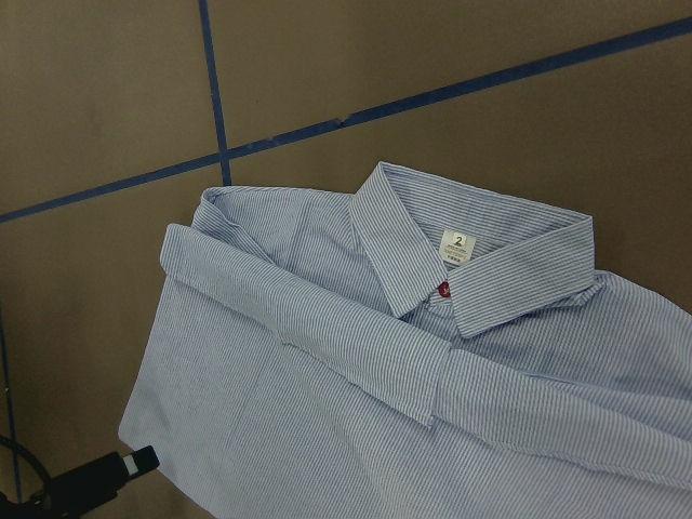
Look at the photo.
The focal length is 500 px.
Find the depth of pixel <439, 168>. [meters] 0.391
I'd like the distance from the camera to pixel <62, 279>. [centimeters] 59.1
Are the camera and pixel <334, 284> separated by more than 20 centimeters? Yes.
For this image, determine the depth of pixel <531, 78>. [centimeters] 36.1
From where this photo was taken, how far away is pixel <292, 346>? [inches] 17.5
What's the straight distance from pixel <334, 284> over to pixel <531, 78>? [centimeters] 22.1
